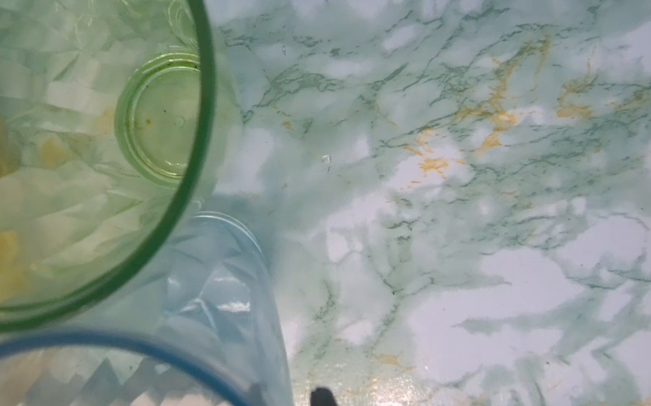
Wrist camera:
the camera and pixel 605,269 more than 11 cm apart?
Yep

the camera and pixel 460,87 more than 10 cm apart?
Yep

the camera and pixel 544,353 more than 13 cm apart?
Yep

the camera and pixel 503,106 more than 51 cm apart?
Nope

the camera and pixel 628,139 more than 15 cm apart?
Yep

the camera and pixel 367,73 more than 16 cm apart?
Yep

